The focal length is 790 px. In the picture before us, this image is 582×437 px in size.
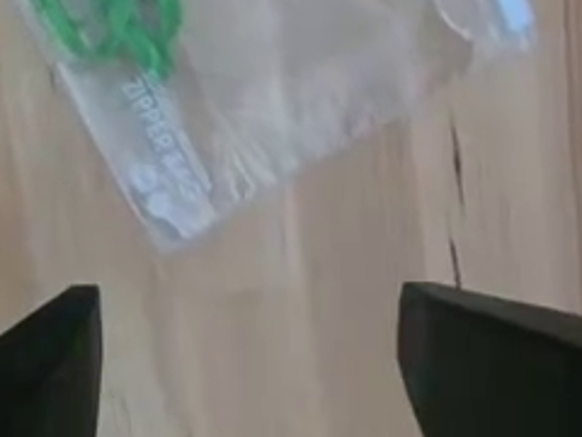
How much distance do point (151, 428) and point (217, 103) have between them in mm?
106

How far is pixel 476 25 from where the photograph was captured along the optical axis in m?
0.278

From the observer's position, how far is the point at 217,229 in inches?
9.95

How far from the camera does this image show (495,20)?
28.0 cm

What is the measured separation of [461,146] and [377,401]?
3.59 inches

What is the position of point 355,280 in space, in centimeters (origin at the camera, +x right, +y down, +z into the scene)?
(2.0, 2.0, 27.0)

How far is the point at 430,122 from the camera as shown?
0.903ft

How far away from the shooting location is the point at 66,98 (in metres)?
0.234

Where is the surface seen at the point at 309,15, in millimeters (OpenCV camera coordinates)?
(5, -66, 258)

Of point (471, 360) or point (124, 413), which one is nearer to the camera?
point (471, 360)

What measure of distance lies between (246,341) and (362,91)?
9.1cm

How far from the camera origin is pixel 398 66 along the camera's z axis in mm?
270

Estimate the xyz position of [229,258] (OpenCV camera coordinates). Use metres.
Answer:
(-0.021, 0.013, 0.255)

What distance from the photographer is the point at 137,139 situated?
0.794 feet

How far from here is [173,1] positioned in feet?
0.795

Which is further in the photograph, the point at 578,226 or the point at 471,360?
the point at 578,226

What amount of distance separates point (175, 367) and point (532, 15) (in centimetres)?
17.2

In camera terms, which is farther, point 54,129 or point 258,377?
point 258,377

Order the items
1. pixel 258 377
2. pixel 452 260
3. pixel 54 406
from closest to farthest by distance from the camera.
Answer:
pixel 54 406 → pixel 258 377 → pixel 452 260

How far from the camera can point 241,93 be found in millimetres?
252

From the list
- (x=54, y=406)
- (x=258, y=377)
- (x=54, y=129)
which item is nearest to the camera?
(x=54, y=406)

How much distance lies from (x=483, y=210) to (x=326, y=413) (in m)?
0.088
